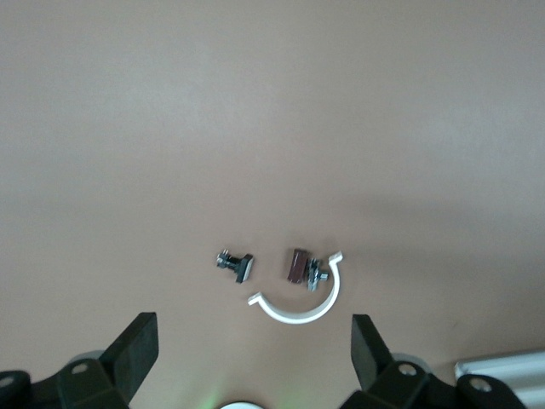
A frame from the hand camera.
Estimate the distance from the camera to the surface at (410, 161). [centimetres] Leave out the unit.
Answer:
58.6
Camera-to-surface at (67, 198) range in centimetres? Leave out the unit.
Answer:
63.6
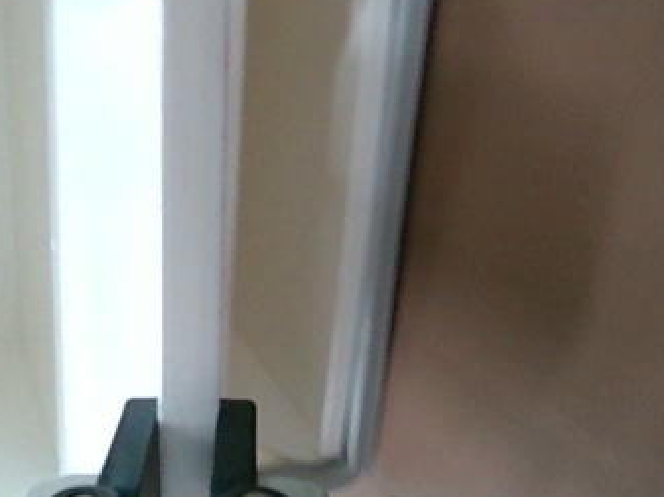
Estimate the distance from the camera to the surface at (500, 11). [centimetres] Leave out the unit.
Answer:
29.7
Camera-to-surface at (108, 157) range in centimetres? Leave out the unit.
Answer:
20.5
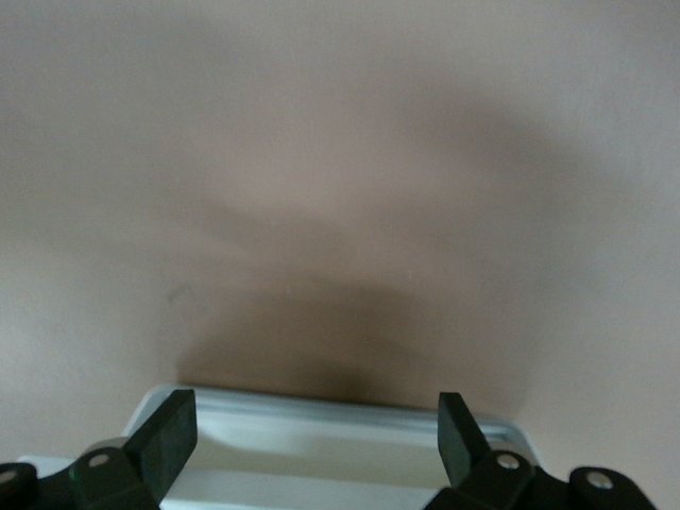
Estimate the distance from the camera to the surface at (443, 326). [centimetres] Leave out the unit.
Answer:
28.3
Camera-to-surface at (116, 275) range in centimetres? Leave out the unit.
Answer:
27.1
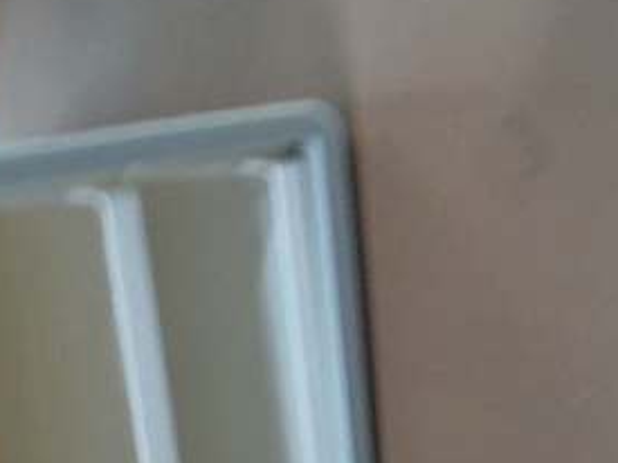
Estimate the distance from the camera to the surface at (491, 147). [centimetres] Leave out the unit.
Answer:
27.0
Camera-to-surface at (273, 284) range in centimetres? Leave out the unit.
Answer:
34.0
